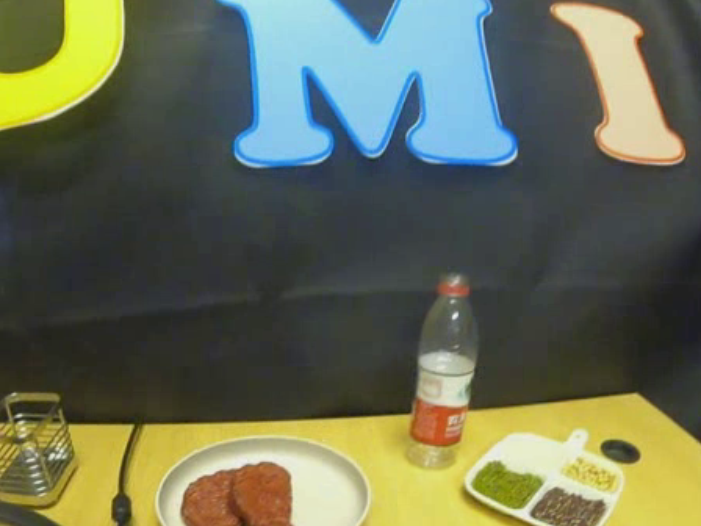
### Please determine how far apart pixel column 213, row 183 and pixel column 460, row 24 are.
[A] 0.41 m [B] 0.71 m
A

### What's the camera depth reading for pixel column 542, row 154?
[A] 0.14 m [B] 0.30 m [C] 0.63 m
C

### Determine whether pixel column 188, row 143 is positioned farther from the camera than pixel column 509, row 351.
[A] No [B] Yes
A

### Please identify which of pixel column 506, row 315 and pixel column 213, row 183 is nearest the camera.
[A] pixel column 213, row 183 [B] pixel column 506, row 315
A

